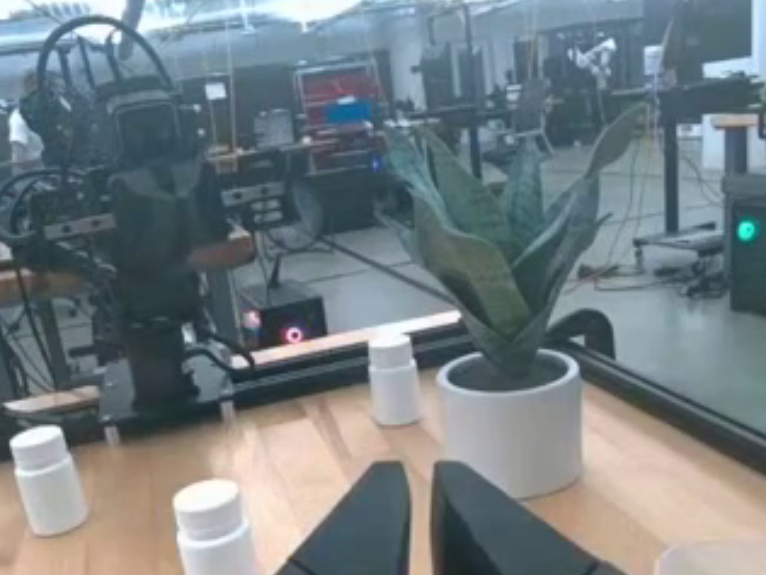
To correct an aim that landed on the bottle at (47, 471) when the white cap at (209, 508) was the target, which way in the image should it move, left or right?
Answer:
right
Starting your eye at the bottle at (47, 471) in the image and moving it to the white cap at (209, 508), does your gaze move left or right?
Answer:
right
